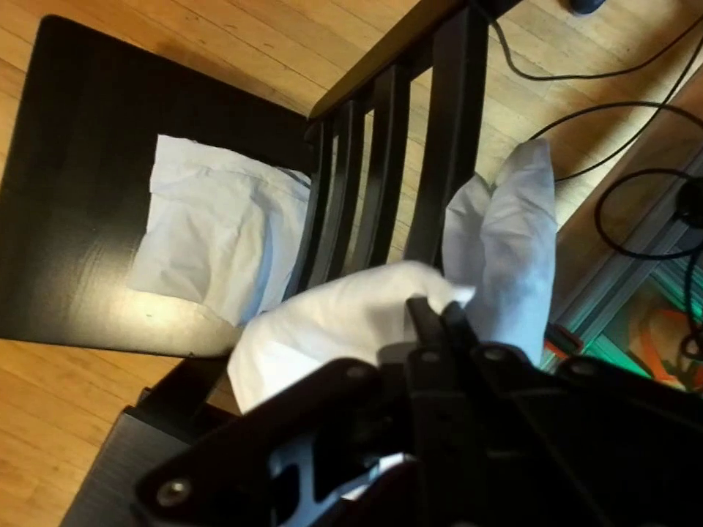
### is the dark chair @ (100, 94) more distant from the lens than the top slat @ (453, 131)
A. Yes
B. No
A

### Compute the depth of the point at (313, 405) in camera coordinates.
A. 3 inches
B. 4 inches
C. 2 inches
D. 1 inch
B

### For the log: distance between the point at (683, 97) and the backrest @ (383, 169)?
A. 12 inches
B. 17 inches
B

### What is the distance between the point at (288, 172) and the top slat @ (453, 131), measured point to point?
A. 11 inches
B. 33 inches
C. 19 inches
C

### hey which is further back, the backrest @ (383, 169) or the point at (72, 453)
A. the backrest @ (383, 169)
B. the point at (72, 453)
B

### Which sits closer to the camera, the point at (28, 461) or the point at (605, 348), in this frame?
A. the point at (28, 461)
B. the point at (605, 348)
B

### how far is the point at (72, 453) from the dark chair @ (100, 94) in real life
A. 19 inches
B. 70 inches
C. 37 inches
C

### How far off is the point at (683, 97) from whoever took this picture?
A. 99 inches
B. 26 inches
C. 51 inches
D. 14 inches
B

